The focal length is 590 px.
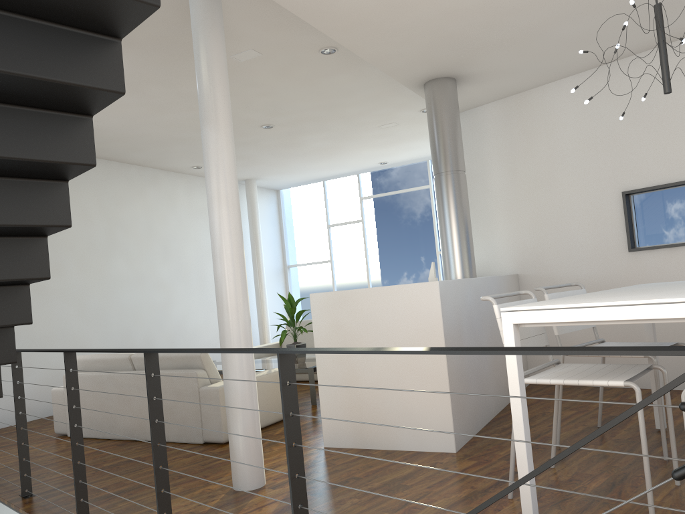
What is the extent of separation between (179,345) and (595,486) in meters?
5.20

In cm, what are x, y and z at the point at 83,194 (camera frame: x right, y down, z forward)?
(-251, -76, 575)

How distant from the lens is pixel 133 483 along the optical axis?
291cm

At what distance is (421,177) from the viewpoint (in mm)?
7659

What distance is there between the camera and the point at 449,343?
2.98 meters

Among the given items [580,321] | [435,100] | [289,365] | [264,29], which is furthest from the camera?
[435,100]

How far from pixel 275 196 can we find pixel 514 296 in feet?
16.4

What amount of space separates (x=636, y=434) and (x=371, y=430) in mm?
1308

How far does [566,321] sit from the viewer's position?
6.04 ft

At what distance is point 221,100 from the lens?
269cm

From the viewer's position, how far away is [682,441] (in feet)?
8.95

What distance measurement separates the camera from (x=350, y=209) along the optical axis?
26.8 feet

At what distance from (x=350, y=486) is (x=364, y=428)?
1.93 ft

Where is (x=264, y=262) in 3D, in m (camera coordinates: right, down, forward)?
(-1.08, -0.14, 8.22)

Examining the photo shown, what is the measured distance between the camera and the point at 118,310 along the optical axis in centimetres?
597

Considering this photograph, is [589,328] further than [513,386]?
Yes

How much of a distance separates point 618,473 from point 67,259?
4.92 meters

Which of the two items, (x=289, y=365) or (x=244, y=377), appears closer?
(x=289, y=365)

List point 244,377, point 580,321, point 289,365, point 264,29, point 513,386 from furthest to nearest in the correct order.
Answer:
point 264,29 > point 244,377 > point 513,386 > point 580,321 > point 289,365

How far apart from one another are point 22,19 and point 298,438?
1331 millimetres

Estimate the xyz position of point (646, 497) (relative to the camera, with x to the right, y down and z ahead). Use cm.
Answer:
(108, 80, 212)

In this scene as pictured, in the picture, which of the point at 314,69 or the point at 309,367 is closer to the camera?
the point at 314,69

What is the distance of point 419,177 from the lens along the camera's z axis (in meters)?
7.67
